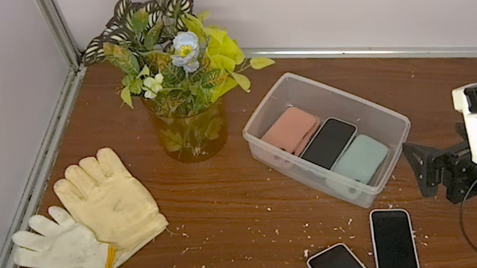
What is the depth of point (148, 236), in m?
0.936
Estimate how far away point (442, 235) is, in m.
0.937
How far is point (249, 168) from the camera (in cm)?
103.2
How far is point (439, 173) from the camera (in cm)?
59.8
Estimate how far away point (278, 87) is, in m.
1.059
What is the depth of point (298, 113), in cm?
109.8
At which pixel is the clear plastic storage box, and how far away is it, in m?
(337, 143), 1.048 m
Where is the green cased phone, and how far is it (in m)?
(363, 152), 1.036 m
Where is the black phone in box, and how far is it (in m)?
(326, 147), 1.046 m
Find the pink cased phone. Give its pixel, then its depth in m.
(292, 131), 1.066 m
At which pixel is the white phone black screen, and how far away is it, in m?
(393, 237), 0.920 m
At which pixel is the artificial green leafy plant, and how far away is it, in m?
(175, 61), 0.870 m
